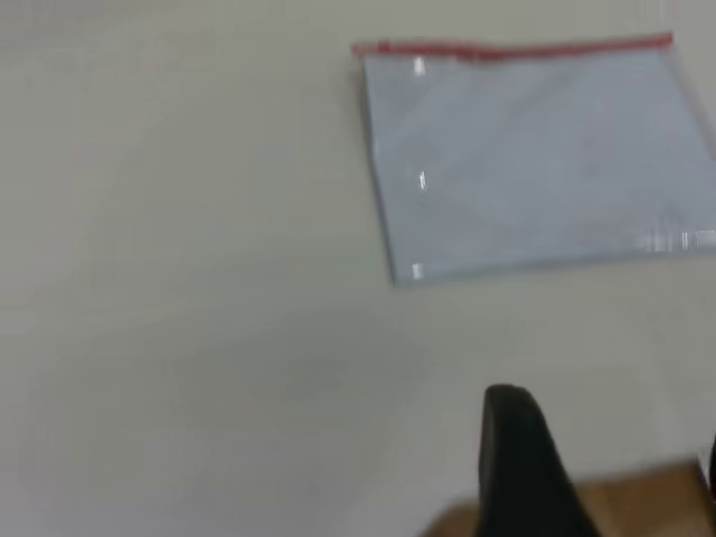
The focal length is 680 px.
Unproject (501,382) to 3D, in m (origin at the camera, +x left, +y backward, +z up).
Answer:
(-0.103, -0.521, -0.080)

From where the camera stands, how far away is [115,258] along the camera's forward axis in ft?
1.826

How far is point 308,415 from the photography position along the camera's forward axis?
501mm

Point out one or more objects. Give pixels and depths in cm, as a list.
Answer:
- bag [537,157]: 62.6 cm

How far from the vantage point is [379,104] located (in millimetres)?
646

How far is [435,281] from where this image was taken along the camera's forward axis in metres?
0.561

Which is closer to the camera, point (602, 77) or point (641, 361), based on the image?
point (641, 361)

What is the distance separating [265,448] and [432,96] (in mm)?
364

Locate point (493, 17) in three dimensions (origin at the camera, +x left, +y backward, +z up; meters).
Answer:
(-0.133, -0.717, 0.270)

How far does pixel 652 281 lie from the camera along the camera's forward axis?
57.0 centimetres

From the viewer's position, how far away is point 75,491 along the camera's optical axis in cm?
46.7

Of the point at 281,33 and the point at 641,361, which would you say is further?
the point at 281,33

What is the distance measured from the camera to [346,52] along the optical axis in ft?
2.244

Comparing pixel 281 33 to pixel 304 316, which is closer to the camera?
pixel 304 316

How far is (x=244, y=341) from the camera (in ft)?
1.729

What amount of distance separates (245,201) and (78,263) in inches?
5.59

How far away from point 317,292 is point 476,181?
0.178 meters

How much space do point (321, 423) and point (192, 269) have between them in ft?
0.545
